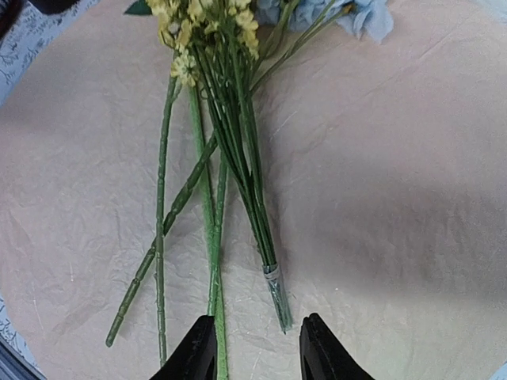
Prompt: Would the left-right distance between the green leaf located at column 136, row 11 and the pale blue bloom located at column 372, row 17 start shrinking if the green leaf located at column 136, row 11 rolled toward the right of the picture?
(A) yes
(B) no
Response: A

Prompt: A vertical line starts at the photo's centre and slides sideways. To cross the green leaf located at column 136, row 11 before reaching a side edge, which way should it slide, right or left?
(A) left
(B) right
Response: A

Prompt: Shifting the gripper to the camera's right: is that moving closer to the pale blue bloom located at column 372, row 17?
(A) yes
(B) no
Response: A

